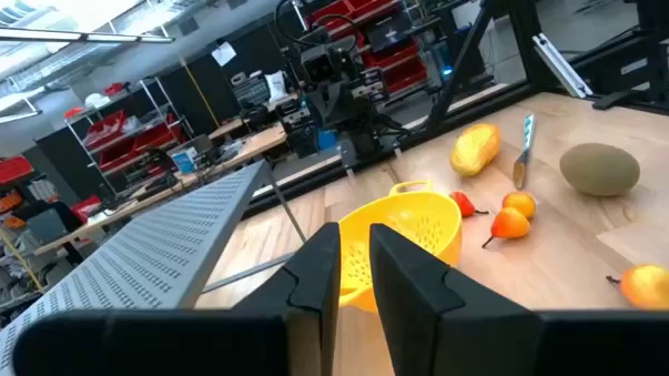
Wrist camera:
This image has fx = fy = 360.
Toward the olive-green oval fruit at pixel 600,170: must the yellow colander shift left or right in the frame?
right
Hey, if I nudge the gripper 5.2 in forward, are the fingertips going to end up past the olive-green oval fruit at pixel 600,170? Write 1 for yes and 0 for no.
0
